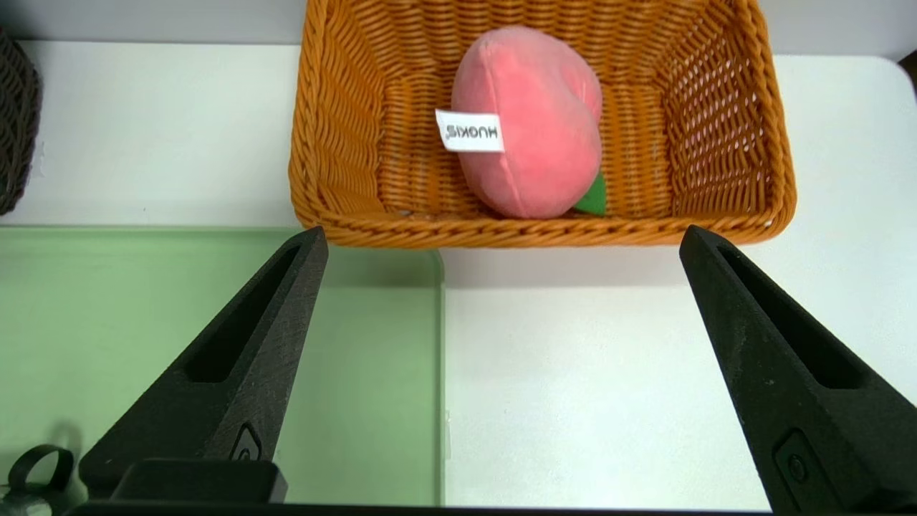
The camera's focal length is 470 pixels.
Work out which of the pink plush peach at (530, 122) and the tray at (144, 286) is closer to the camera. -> pink plush peach
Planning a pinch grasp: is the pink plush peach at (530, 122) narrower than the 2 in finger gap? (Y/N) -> N.
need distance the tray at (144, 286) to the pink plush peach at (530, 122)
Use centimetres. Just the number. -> 29.1
